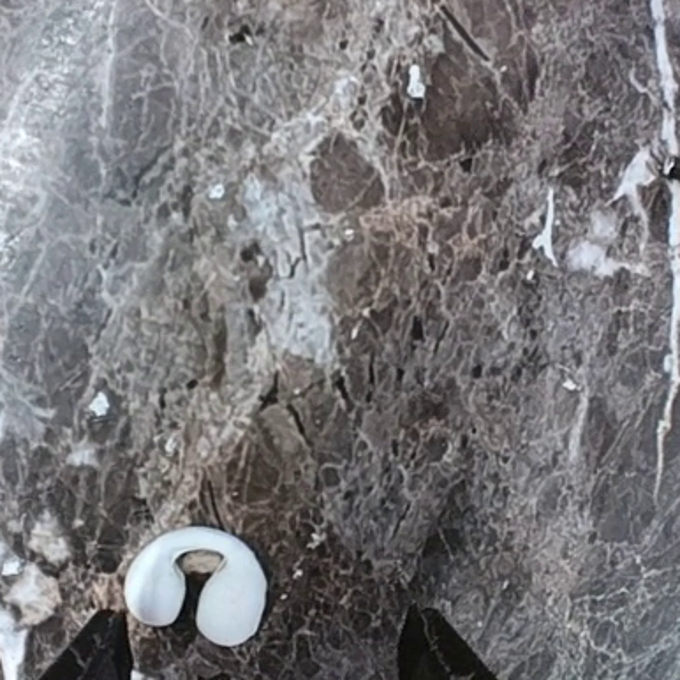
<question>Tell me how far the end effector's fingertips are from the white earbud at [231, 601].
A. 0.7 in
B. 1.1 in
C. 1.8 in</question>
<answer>A</answer>
